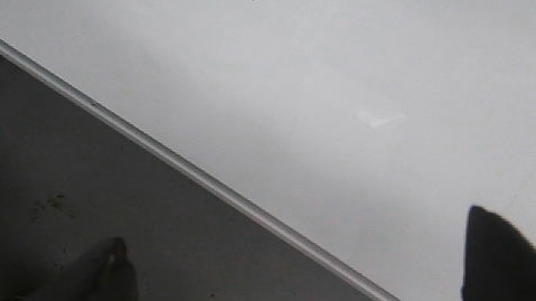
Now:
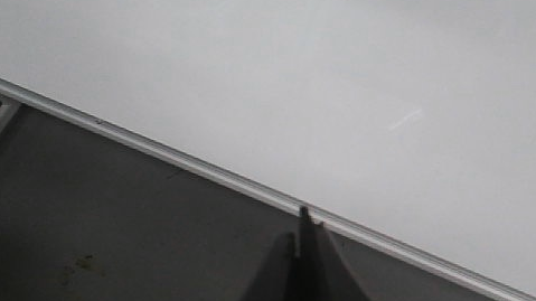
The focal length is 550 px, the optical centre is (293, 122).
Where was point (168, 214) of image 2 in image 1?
[144, 168]
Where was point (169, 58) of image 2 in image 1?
[173, 64]
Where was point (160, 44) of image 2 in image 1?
[166, 49]
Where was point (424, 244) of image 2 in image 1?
[383, 281]
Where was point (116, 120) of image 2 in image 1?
[111, 106]
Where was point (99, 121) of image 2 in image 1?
[94, 103]
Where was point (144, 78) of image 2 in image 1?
[145, 76]
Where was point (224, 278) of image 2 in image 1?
[189, 239]
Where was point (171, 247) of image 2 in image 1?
[143, 201]
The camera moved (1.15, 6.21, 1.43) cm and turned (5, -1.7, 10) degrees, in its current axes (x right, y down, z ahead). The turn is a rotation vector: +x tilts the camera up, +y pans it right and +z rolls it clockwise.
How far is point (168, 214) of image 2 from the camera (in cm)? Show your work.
Match in image 1: (144, 168)
Lens distortion: small
With the camera's turn undone = (144, 168) rotated by (-5, 1.7, -10) degrees = (174, 240)
Parallax in y = 240 - 214 = 26 px
Pixels from centre = 240 - 122 = 118 px
Depth = (focal length * move down - pixels from centre * move ahead) / parallax = (550 * 6.21 - 118 * 1.43) / 26 = (3415.5 - 168.74) / 26 = 3246.76 / 26 = 124.9 cm
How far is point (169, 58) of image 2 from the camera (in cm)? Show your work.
Match in image 1: (173, 64)
Lens distortion: small
With the camera's turn undone = (173, 64) rotated by (-5, 1.7, -10) degrees = (186, 132)
Parallax in y = 132 - 58 = 74 px
Pixels from centre = 132 - 122 = 10 px
Depth = (focal length * move down - pixels from centre * move ahead) / parallax = (550 * 6.21 - 10 * 1.43) / 74 = (3415.5 - 14.3) / 74 = 3401.2 / 74 = 46.0 cm
